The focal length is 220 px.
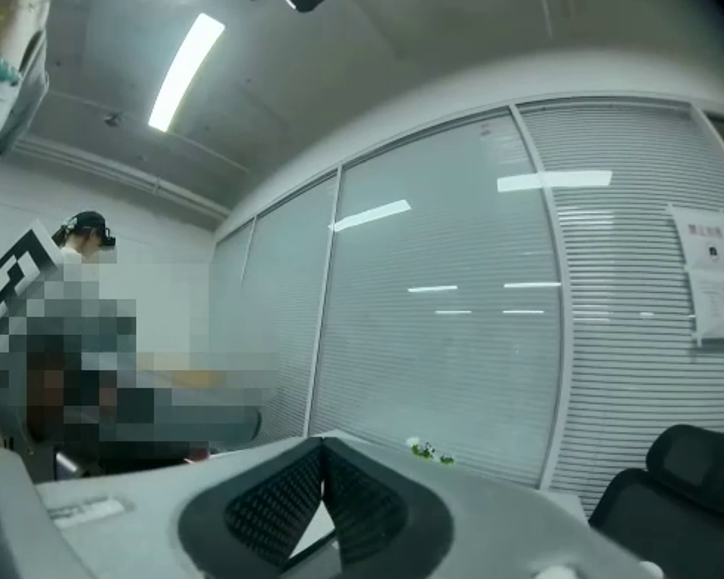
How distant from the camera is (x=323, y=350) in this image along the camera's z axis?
3.836 feet

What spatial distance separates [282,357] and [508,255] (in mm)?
1339

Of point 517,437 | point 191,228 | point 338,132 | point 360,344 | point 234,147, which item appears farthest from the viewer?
point 191,228

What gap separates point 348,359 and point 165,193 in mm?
2924

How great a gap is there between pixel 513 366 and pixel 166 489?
2.983 ft

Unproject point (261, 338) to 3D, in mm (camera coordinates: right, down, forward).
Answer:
(-749, 355, 1524)

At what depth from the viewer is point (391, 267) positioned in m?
1.093

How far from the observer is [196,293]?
2421 mm

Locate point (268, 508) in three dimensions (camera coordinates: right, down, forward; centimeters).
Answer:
(-2.9, 7.2, 4.8)

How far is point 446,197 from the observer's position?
103.7 centimetres

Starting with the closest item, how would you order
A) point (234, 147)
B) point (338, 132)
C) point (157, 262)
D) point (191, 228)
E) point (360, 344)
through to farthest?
point (360, 344) → point (338, 132) → point (157, 262) → point (234, 147) → point (191, 228)

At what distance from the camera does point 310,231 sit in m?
1.538

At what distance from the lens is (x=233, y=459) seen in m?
0.060

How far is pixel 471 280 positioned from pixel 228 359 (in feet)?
6.533

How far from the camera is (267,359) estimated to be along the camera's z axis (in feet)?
4.671

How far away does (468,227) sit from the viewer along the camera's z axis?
940 millimetres

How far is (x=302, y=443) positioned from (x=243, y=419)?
37mm

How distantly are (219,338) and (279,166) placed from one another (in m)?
1.917

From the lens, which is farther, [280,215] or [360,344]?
[280,215]

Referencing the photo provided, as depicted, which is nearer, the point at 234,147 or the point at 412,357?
the point at 412,357

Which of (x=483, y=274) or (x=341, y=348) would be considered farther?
(x=341, y=348)

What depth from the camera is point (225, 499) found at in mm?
35

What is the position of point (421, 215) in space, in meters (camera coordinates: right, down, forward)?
(0.289, -0.360, 1.086)
